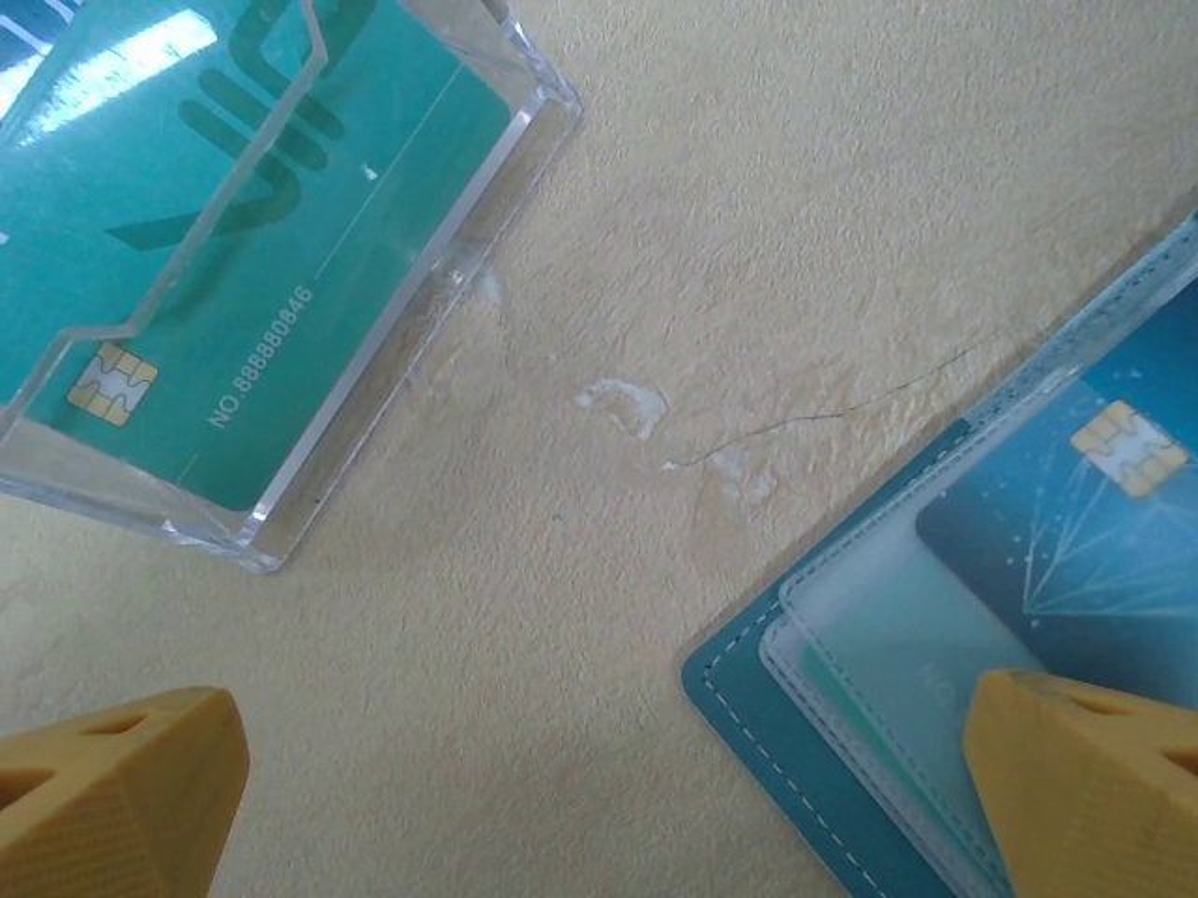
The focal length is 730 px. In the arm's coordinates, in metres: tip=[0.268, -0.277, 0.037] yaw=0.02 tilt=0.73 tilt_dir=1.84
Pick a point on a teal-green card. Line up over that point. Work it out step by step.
Teal-green card: pixel (246, 246)
Going straight down, the gripper lands at: (627, 695)
Offset right in the picture ≈ -0.056 m
Offset up in the picture ≈ 0.069 m
Picture right, in the arm's axes = (cos(yaw), sin(yaw)) = (cos(0.02), sin(0.02)) = (1.000, 0.020)
Picture up, in the arm's axes = (-sin(yaw), cos(yaw)) = (-0.020, 1.000)
Move = offset right · picture right + offset up · picture up = -0.056 · (1.000, 0.020) + 0.069 · (-0.020, 1.000) = (-0.057, 0.068) m
Target = tip + move = (0.268, -0.277) + (-0.057, 0.068) = (0.211, -0.209) m
Distance to move = √((-0.057)² + 0.068²) = 0.089 m
Lined up before the move (within 0.02 m)? 0.089 ≥ 0.02, so no
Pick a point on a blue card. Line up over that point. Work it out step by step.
Blue card: pixel (1086, 506)
Going straight down, the gripper lands at: (627, 695)
Offset right in the picture ≈ 0.065 m
Offset up in the picture ≈ 0.027 m
Picture right, in the arm's axes = (cos(yaw), sin(yaw)) = (cos(0.02), sin(0.02)) = (1.000, 0.020)
Picture up, in the arm's axes = (-sin(yaw), cos(yaw)) = (-0.020, 1.000)
Move = offset right · picture right + offset up · picture up = 0.065 · (1.000, 0.020) + 0.027 · (-0.020, 1.000) = (0.064, 0.028) m
Target = tip + move = (0.268, -0.277) + (0.064, 0.028) = (0.332, -0.249) m
Distance to move = √(0.064² + 0.028²) = 0.070 m
Lined up before the move (within 0.02 m)? 0.070 ≥ 0.02, so no
